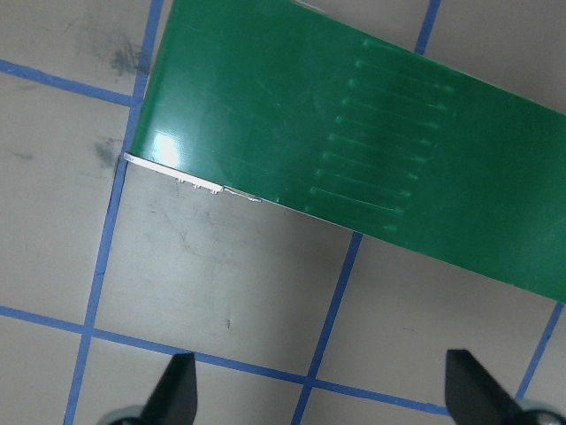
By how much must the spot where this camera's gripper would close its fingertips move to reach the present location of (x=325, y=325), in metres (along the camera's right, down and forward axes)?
(0.029, 0.063, 0.277)

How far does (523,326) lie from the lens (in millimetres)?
451

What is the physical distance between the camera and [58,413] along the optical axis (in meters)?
0.440

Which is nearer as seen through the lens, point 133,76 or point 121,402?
point 133,76

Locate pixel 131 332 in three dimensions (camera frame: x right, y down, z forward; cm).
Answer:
(-16.2, 12.6, 42.6)

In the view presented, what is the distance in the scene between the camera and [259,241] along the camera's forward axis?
41.5 cm

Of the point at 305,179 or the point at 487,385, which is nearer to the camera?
the point at 487,385

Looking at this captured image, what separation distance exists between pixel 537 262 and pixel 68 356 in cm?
46.7

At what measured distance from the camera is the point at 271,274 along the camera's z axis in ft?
1.386

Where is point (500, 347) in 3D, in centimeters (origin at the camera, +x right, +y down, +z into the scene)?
(23.9, 15.1, 45.5)

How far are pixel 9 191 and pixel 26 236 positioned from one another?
0.151ft

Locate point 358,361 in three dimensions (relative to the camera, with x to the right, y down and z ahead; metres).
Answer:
(0.079, 0.164, 0.448)

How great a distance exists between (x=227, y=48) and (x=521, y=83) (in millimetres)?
288

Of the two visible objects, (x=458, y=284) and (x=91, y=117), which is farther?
(x=458, y=284)

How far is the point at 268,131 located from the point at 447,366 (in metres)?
0.226

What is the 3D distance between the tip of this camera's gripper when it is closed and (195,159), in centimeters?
20.8

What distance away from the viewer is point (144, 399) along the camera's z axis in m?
0.443

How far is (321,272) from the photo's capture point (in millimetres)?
425

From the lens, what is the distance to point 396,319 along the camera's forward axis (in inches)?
17.34

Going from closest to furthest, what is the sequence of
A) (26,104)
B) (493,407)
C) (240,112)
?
(493,407)
(240,112)
(26,104)

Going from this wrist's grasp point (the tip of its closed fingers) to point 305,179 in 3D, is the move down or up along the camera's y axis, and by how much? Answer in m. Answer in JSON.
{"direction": "up", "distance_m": 0.085}

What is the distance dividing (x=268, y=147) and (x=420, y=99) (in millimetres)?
128

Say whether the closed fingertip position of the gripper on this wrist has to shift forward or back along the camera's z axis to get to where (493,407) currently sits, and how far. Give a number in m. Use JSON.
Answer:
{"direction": "back", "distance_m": 0.049}

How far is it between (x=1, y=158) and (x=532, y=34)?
1.704 feet

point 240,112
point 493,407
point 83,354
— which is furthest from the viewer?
point 83,354

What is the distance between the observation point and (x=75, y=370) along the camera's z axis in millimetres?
431

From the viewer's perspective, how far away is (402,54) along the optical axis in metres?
0.320
